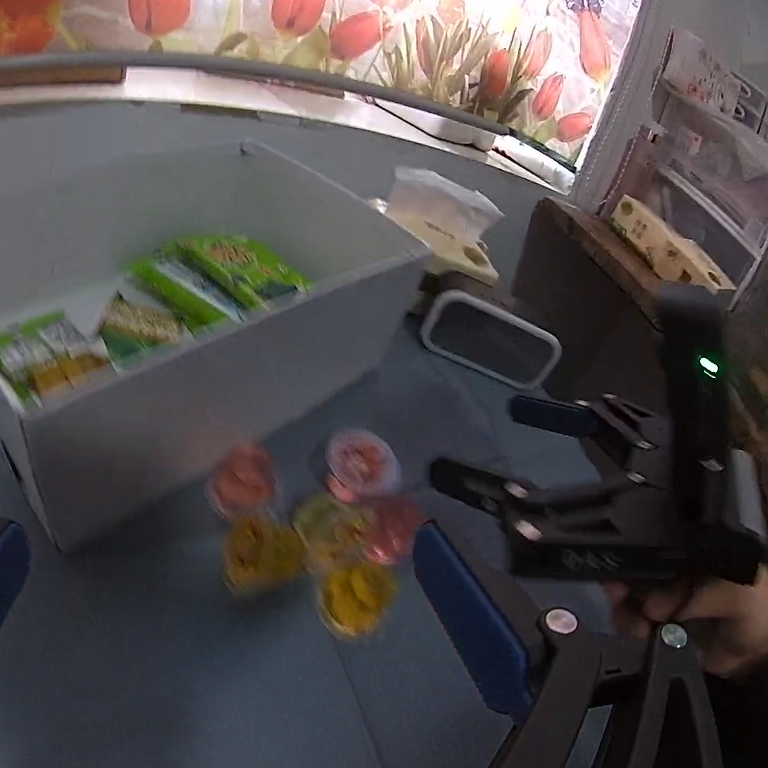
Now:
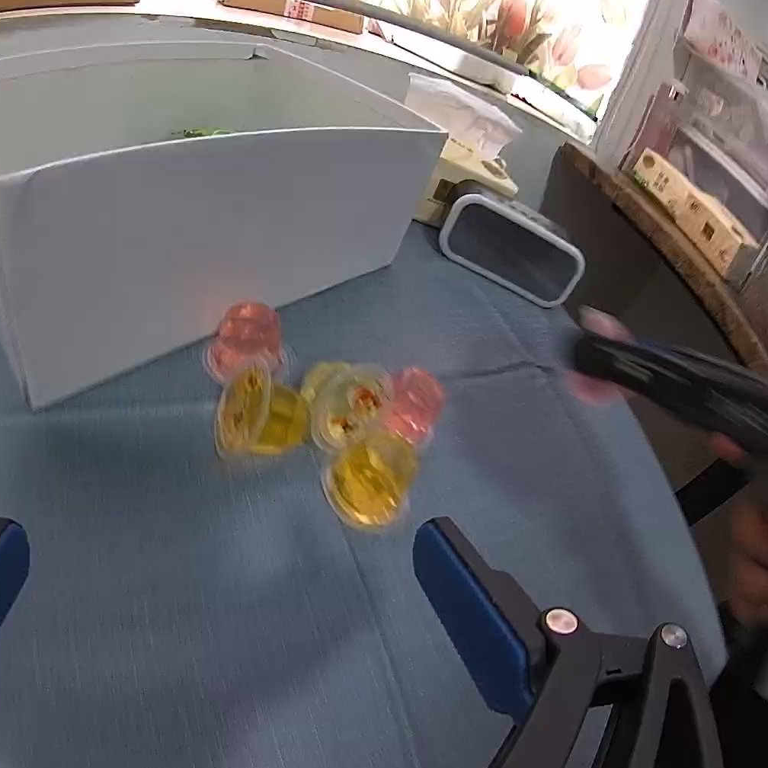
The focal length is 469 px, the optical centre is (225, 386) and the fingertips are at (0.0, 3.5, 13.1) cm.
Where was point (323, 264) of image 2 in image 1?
[312, 388]
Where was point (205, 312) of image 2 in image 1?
[207, 456]
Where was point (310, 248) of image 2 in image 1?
[302, 385]
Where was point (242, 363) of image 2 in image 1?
[243, 510]
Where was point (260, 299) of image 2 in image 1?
[256, 432]
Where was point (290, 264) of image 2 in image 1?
[284, 402]
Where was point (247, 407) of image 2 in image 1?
[250, 551]
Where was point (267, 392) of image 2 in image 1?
[266, 539]
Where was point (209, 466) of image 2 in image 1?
[218, 596]
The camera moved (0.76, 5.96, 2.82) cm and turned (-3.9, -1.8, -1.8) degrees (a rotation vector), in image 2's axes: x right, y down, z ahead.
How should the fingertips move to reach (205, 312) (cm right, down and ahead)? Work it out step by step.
Same point in image 1: (207, 456)
Lens distortion: small
With the camera's turn undone = (207, 456) rotated by (3.9, 1.8, 1.8) degrees = (220, 423)
Parallax in y = 423 − 312 = 111 px
Pixels from centre = 423 − 386 = 37 px
Depth = (focal length × move down − pixels from centre × move ahead) ÷ parallax = (469 × 5.96 − 37 × 2.82) ÷ 111 = (2795.24 − 104.34) ÷ 111 = 2690.9 ÷ 111 = 24.2 cm
Right of the camera = (x − centre x) × depth ÷ focal length = (205 − 225) × 24.2 ÷ 469 = -1.0 cm
Down from the camera = (y − centre y) × depth ÷ focal length = (312 − 386) × 24.2 ÷ 469 = -3.8 cm
Offset = (right, down, depth) − fingertips = (-1.0, -3.8, 24.2) − (0.0, 3.5, 13.1) = (-1.0, -7.3, 11.1) cm
Is that point where the fingertips would close? no
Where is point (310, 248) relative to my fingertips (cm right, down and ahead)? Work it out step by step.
Same point in image 1: (302, 385)
Lens distortion: small
With the camera's turn undone = (302, 385) rotated by (3.9, 1.8, 1.8) degrees = (318, 356)
Parallax in y = 356 − 248 = 108 px
Pixels from centre = 356 − 386 = -30 px
Depth = (focal length × move down − pixels from centre × move ahead) ÷ parallax = (469 × 5.96 − (-30) × 2.82) ÷ 108 = (2795.24 − (-84.6)) ÷ 108 = 2879.84 ÷ 108 = 26.7 cm
Right of the camera ≈ 5.0 cm
Down from the camera ≈ -8.2 cm
Offset = (right, down, depth) − fingertips = (5.0, -8.2, 26.7) − (0.0, 3.5, 13.1) = (5.0, -11.7, 13.6) cm
Is that point where the fingertips would close? no
